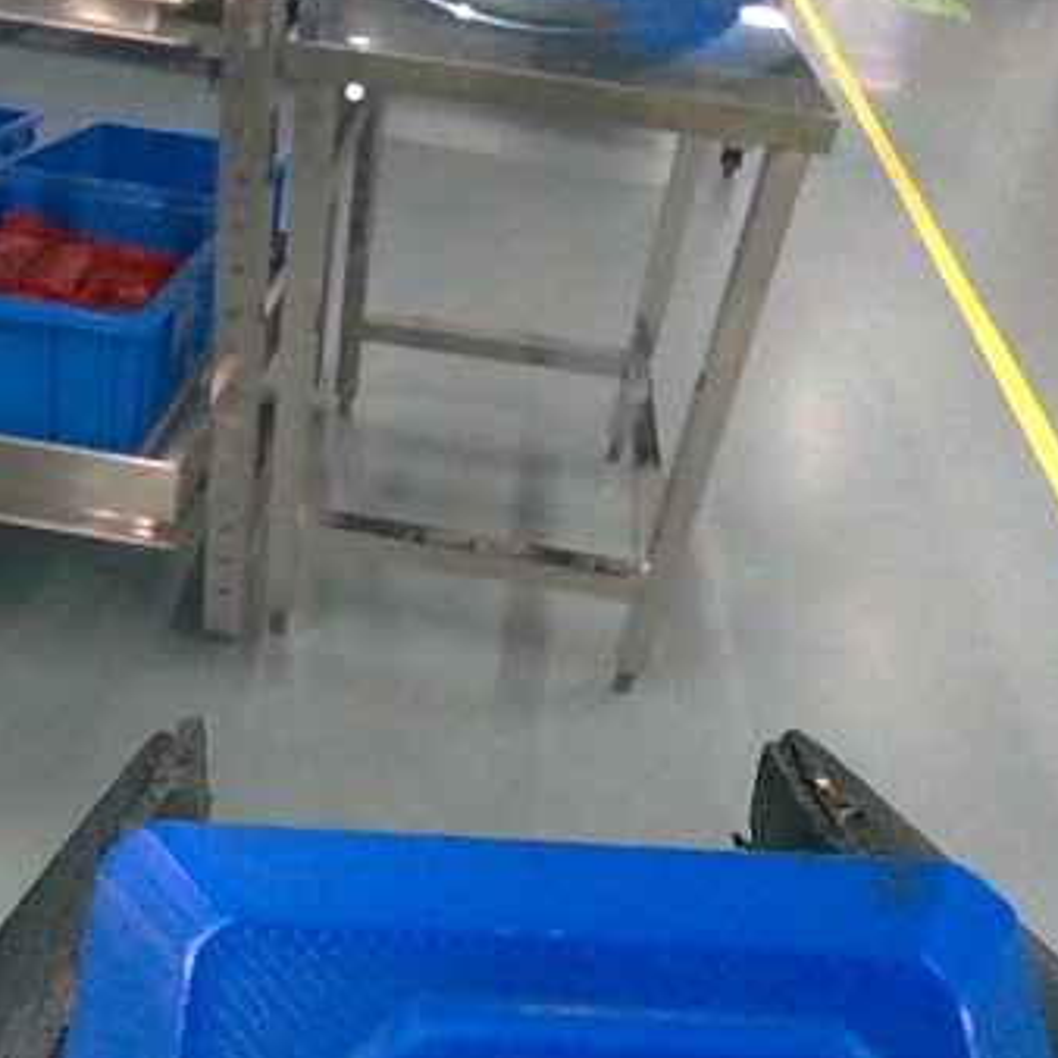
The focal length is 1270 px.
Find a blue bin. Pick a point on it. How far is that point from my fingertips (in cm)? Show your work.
Where the fingertips would meet: pixel (483, 796), depth: about 10.0 cm
Blue bin: pixel (339, 1028), depth: about 6.2 cm
Ahead = object depth - fingertip depth = 6.2 - 10.0 = -3.8 cm
Right of the fingertips: about -1.0 cm
Down from the fingertips: about 0.3 cm
Distance = sqrt(ahead^2 + right^2 + down^2) = sqrt((-3.8)^2 + (-1.0)^2 + 0.3^2) = 3.9 cm
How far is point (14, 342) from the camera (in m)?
1.335
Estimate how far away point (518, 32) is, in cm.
134.5
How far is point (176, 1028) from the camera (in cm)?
7.3
